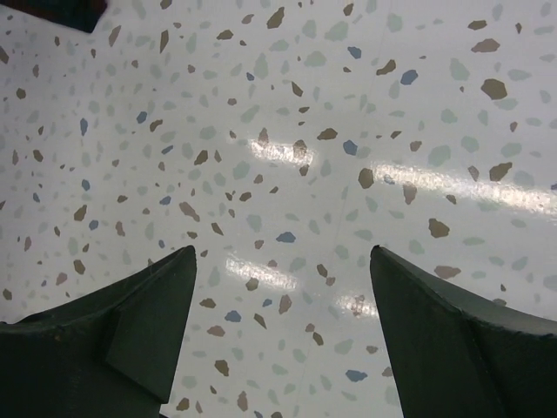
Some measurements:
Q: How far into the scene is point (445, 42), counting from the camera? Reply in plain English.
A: The distance from the camera to point (445, 42) is 30 centimeters.
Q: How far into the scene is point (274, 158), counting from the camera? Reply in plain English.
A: The distance from the camera to point (274, 158) is 35 centimeters.
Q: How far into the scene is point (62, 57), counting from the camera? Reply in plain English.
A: The distance from the camera to point (62, 57) is 44 centimeters.
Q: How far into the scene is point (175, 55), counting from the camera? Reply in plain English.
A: The distance from the camera to point (175, 55) is 39 centimeters.
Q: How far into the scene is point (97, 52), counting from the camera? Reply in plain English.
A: The distance from the camera to point (97, 52) is 42 centimeters.
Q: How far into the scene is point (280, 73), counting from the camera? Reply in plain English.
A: The distance from the camera to point (280, 73) is 35 centimeters.
